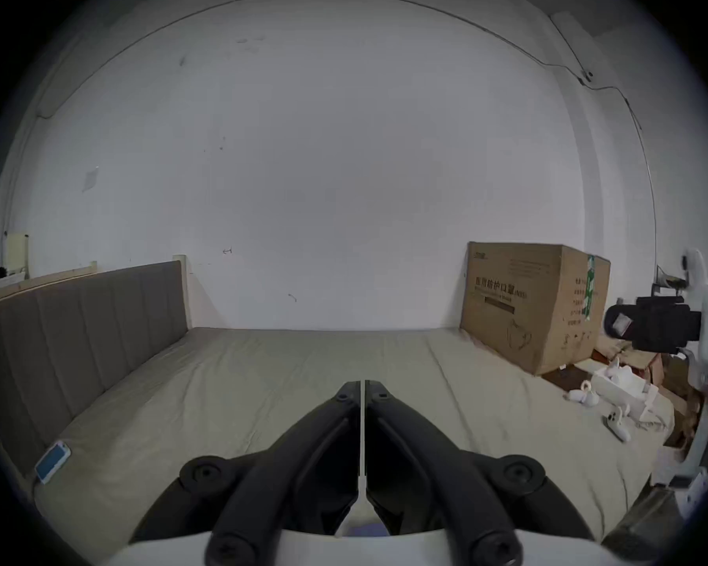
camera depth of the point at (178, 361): 63.6 cm
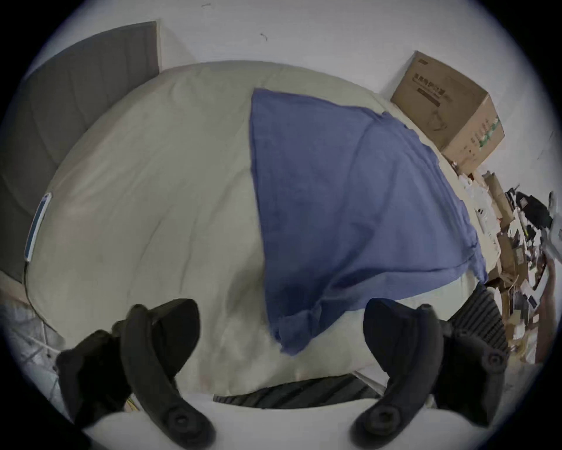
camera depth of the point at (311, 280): 13.7 cm
